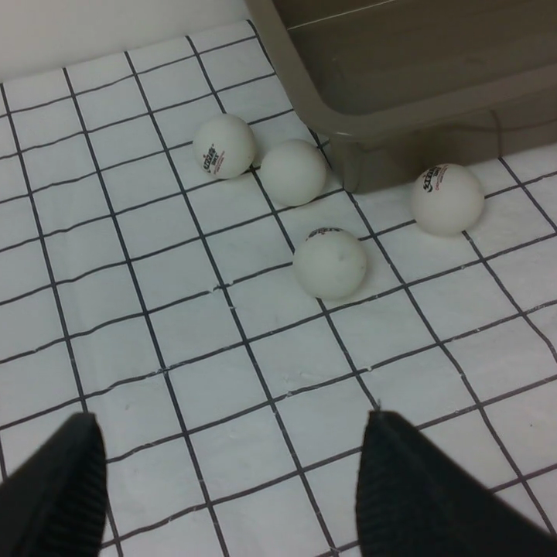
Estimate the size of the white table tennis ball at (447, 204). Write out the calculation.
Physical size ≈ 4.1 cm
Edges: (447, 164), (447, 236)
Apparent size = 236 − 164 = 72 px
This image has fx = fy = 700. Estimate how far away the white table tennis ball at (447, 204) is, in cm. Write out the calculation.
Distance = focal length × physical size / apparent size = 700 × 4.1 / 72 = 39.9 cm
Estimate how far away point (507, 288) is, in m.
0.389
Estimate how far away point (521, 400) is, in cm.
35.3
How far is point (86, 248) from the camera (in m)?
0.436
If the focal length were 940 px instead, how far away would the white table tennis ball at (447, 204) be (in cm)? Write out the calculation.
Distance = focal length × physical size / apparent size = 940 × 4.1 / 72 = 53.5 cm
